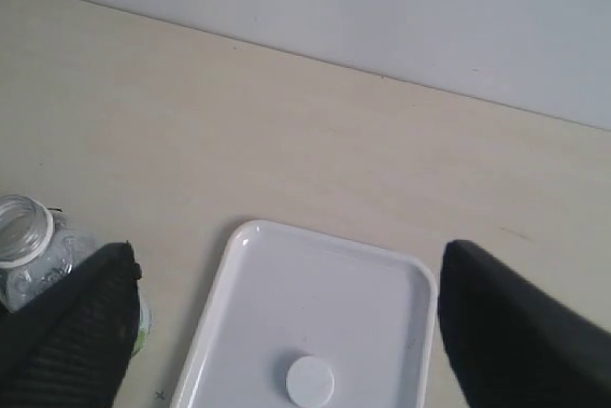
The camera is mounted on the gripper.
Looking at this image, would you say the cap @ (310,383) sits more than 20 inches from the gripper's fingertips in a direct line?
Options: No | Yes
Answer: No
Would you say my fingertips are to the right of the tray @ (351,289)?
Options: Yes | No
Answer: No
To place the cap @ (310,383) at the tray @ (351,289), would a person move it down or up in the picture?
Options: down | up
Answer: up
